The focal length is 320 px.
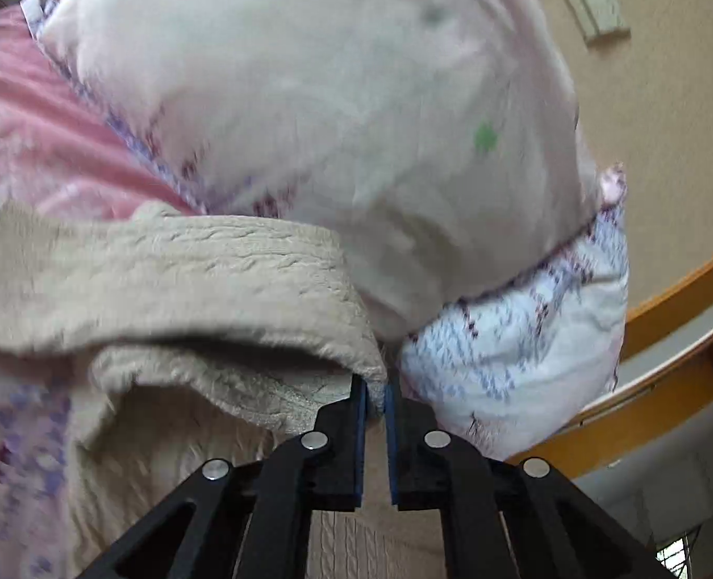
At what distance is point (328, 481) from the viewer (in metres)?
0.07

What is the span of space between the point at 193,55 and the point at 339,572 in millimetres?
343

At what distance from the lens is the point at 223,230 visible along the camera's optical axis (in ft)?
0.41

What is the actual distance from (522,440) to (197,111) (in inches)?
21.46

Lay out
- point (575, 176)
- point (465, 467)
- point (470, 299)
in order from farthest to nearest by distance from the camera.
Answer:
point (470, 299) > point (575, 176) > point (465, 467)

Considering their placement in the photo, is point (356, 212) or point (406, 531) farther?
point (406, 531)

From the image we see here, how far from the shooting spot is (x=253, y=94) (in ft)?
0.49

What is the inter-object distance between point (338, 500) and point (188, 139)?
0.20 metres

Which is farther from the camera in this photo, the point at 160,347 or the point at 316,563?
the point at 316,563

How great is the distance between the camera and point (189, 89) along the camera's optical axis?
0.461ft

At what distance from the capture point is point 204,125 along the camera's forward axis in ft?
0.52

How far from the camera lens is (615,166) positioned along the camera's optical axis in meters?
0.30

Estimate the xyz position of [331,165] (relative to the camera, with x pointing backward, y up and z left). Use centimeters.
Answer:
(-18.2, 7.5, 1.5)

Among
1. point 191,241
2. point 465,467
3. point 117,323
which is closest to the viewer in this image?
point 465,467

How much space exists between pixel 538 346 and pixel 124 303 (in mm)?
392

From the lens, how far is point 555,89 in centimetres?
17.6

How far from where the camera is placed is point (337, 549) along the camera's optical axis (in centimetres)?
17.4

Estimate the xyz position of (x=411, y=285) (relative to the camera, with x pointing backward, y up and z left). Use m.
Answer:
(-0.266, 0.003, -0.046)

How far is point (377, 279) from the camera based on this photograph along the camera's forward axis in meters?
0.25

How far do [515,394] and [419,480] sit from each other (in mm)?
360

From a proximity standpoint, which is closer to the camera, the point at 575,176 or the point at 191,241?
the point at 191,241

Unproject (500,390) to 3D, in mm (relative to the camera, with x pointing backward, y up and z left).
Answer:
(-356, -126, -178)

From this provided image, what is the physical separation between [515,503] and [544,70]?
0.26 meters
